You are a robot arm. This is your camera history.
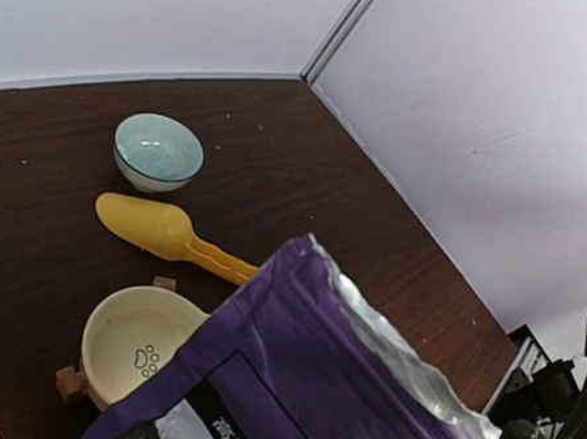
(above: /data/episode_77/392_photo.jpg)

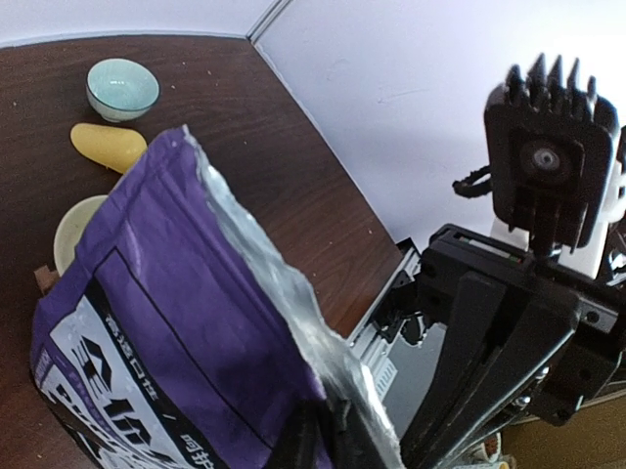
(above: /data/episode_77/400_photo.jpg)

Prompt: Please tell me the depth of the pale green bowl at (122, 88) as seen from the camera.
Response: It's about 39.1 centimetres away.

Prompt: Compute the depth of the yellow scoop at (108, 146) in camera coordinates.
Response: Looks like 35.0 centimetres.

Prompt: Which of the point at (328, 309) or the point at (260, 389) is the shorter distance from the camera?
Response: The point at (260, 389) sits closer.

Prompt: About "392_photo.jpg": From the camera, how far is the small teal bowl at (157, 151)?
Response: The small teal bowl at (157, 151) sits about 52.8 centimetres away.

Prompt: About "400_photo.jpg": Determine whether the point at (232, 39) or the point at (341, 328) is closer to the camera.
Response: Going with the point at (341, 328).

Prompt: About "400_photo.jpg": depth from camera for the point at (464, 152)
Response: That's 68.0 centimetres.

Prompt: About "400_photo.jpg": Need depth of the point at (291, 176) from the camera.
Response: Estimated at 62.2 centimetres.

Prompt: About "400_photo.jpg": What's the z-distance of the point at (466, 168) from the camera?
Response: About 69.2 centimetres.

